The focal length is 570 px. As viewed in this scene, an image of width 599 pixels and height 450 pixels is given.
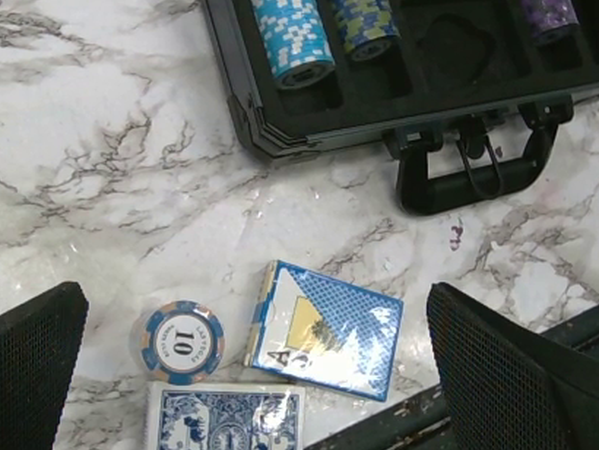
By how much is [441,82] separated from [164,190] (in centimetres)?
20.1

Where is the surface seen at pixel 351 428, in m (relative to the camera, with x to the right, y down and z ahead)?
(0.033, 0.130, 0.367)

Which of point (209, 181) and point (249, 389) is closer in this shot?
point (249, 389)

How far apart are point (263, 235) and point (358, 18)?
0.15 meters

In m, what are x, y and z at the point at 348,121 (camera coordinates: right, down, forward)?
(0.029, -0.062, 0.348)

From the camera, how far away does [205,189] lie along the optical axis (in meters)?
0.36

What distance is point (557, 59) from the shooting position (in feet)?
1.46

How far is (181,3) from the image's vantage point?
1.254ft

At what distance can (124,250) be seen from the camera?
0.34 meters

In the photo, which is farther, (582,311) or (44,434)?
(582,311)

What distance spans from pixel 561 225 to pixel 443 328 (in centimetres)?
37.1

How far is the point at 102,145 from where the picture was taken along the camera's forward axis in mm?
344

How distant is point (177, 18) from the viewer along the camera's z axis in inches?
14.92

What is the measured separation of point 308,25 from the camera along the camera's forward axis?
333mm

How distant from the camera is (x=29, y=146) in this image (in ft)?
1.08

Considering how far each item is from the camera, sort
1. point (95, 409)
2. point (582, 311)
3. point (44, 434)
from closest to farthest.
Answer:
point (44, 434) → point (95, 409) → point (582, 311)

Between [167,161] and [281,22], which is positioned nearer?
[281,22]

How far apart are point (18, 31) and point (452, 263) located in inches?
12.82

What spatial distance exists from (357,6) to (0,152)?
0.23m

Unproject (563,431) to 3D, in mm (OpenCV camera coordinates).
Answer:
(37, 29, 80)

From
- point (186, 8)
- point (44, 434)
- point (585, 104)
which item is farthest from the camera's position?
point (585, 104)

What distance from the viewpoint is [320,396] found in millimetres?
362

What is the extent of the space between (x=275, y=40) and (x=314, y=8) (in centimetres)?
3.2
